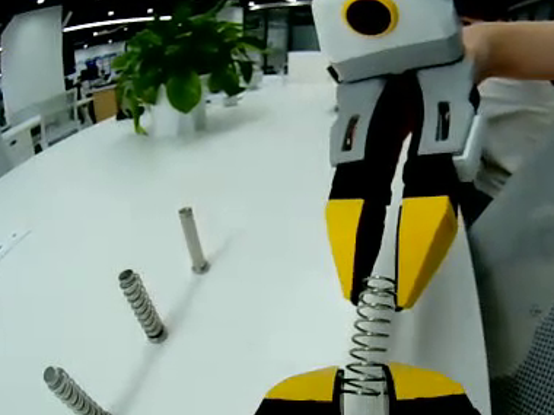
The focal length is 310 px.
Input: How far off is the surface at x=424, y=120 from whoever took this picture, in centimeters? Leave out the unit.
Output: 13.7
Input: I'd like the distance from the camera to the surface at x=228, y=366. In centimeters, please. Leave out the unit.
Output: 18.3
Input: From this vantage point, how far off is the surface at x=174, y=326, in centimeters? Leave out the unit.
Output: 21.6
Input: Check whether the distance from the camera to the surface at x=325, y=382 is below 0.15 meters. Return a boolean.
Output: True
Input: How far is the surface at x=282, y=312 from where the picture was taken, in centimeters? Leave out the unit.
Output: 22.1
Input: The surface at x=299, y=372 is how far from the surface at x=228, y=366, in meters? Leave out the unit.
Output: 0.047
